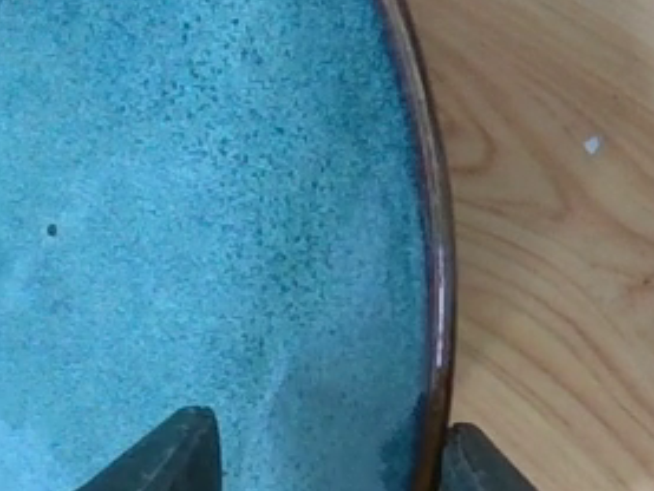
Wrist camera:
Question: Along the viewing direction, how far away is the spot at pixel (636, 204), in meters? Digits only.
Answer: 0.185

Question: Tell me if the spot at pixel (565, 168) is nearer to the camera than 0.3m.
Answer: Yes

Question: What is the direct line distance between the spot at pixel (317, 114) and the spot at pixel (551, 126), in meters? Digits only.
Answer: 0.067

Question: Of the two, the spot at pixel (551, 126) and the spot at pixel (246, 64), which is closest to the camera?
Answer: spot at pixel (246, 64)

Question: What's the z-distance of the spot at pixel (317, 114) from the camera, in meters? Digits only.
Answer: 0.142

Question: Depth of the spot at pixel (244, 175) from the viewer, in meters? Digits only.
Answer: 0.152

